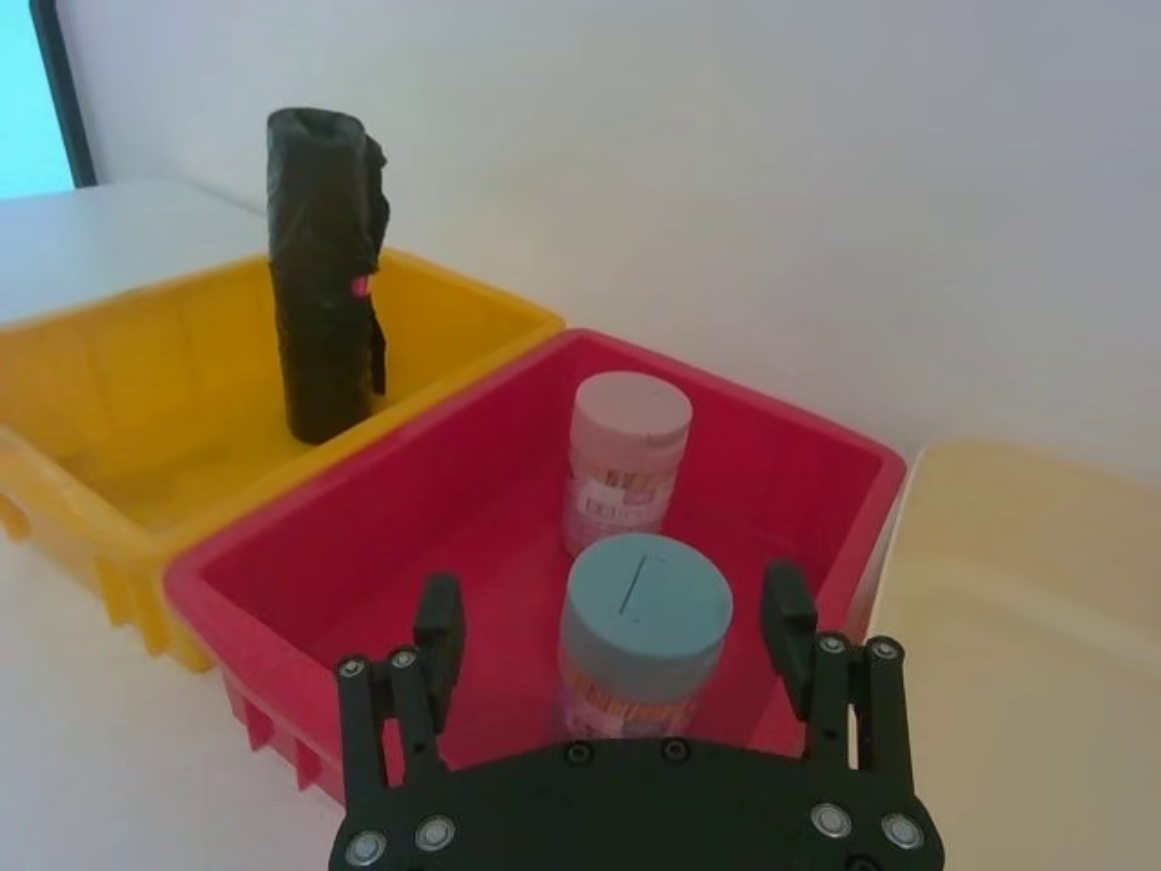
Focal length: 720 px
| camera-nearest of the grey-blue lid and the garbage bag | grey-blue lid |
| the grey-blue lid width (centimeters) | 4.6 |
